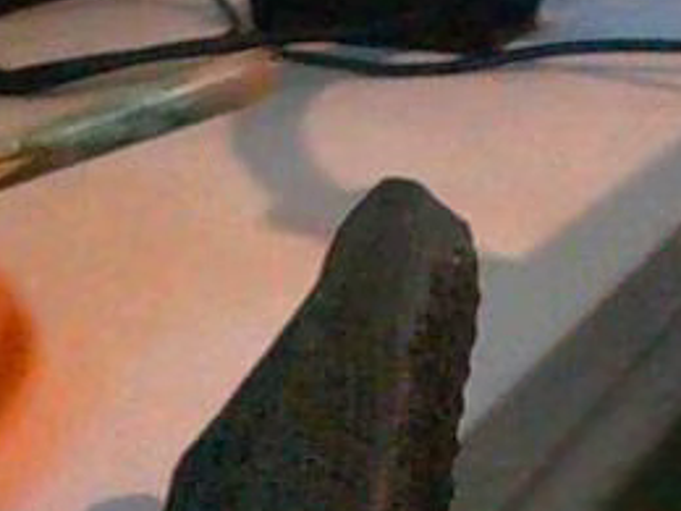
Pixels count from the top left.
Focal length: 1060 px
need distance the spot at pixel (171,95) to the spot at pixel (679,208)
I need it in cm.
20.6 centimetres
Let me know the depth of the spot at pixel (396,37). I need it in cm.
45.8 centimetres
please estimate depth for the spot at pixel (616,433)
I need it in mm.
227 millimetres
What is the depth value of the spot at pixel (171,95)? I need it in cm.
15.2 centimetres
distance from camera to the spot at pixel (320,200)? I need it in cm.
34.6 centimetres
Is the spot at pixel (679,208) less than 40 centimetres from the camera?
Yes
